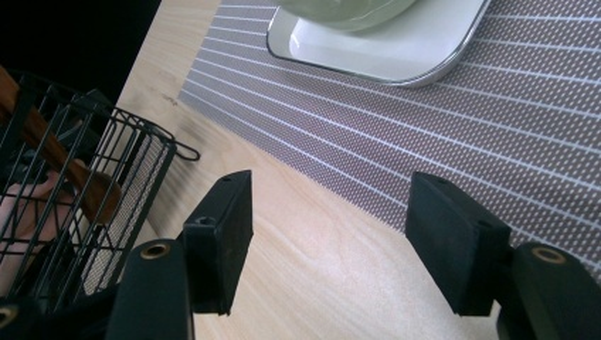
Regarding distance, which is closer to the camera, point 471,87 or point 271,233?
point 471,87

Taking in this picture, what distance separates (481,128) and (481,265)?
3.54 inches

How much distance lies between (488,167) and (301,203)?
0.105 meters

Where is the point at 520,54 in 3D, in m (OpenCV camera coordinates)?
(0.098, -0.052, 0.135)

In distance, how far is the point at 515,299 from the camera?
64mm

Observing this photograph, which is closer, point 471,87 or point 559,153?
point 559,153

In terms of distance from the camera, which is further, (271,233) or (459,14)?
(271,233)

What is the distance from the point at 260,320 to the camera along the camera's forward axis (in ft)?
0.637

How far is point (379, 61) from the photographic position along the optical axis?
7.09 inches

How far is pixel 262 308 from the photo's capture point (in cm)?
19.5

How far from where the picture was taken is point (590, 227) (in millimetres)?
108

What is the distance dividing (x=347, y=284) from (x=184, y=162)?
211 mm

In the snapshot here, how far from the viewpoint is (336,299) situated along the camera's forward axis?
16.4cm

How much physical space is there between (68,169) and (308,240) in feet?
0.652

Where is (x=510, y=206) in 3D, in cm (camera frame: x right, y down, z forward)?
(8.6, 1.4, 12.4)

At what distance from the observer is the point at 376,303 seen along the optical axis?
0.150m

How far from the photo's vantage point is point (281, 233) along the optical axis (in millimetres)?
201

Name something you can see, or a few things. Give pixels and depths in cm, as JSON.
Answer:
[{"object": "white tray", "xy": [383, 57], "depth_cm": 17.9}]
